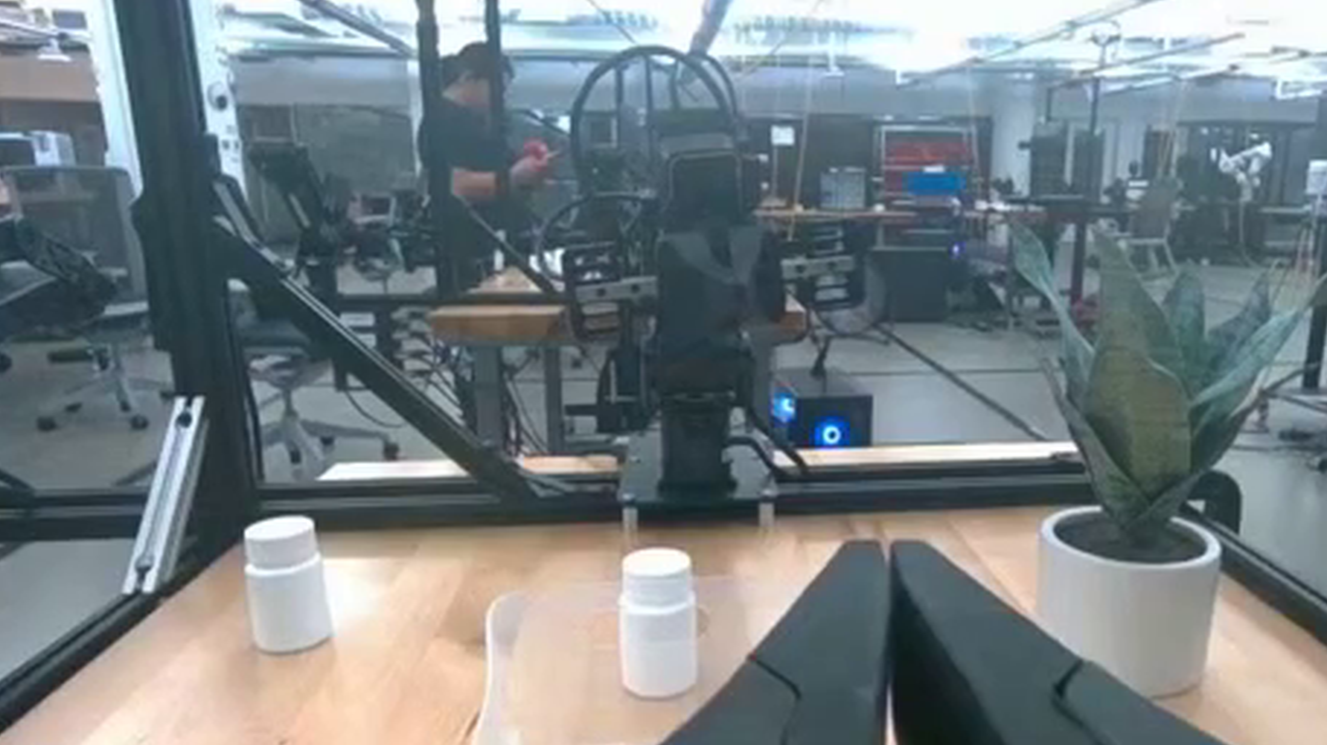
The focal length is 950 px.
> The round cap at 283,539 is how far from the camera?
about 20.6 inches
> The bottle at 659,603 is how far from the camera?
about 18.8 inches
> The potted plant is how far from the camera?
about 17.0 inches
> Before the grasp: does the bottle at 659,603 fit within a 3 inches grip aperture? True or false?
true
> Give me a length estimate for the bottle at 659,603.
about 3.0 inches
